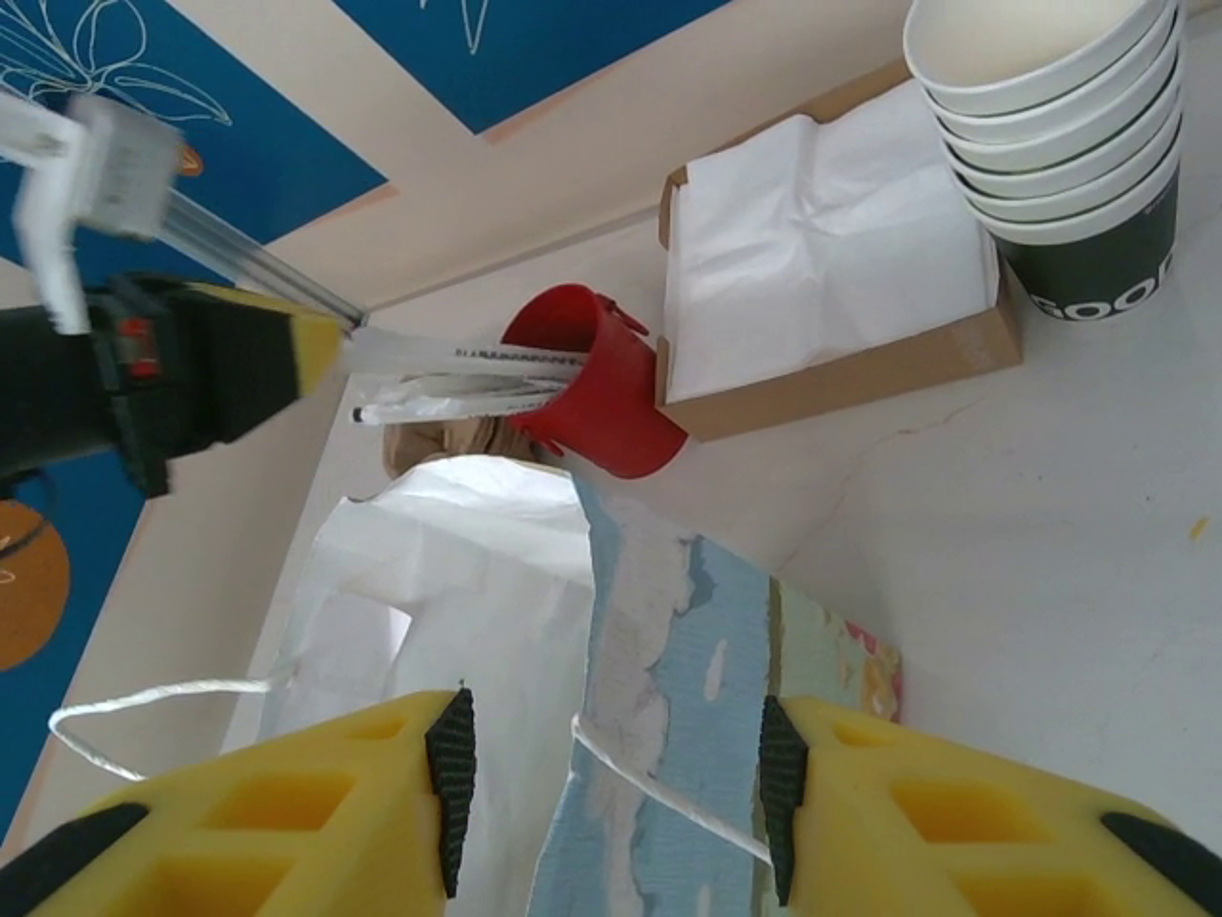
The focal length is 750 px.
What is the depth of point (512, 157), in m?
0.66
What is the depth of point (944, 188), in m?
0.43
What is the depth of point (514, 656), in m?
0.33
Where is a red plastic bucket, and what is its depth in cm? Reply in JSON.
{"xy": [604, 419], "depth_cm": 48.4}
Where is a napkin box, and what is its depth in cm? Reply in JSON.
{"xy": [982, 342], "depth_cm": 39.3}
